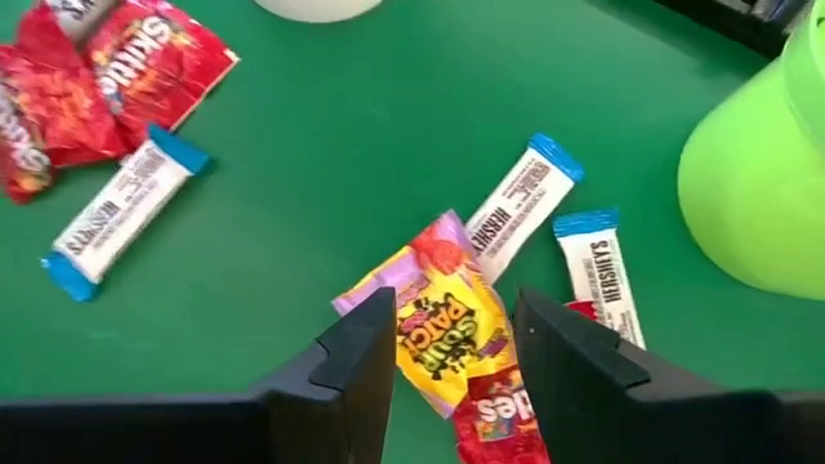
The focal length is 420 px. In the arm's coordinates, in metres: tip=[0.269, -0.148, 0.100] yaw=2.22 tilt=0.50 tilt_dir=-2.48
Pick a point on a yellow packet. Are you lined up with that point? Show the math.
Yellow packet: at (442, 325)
Going straight down, the gripper lands at: (444, 299)
Gap right in the picture ≈ 0.000 m
Gap up in the picture ≈ -0.012 m
Picture right, in the arm's axes = (cos(yaw), sin(yaw)) = (cos(2.22), sin(2.22)) = (-0.605, 0.797)
Picture up, in the arm's axes = (-sin(yaw), cos(yaw)) = (-0.797, -0.605)
Move = gap right × picture right + gap up × picture up = 0.000 × (-0.605, 0.797) + (-0.012) × (-0.797, -0.605) = (0.010, 0.007) m
Goal = tip + move = (0.269, -0.148) + (0.010, 0.007) = (0.279, -0.141) m
Length of the move = √(0.010² + 0.007²) = 0.012 m
Lined up (within 0.02 m)? 0.012 < 0.02, so yes
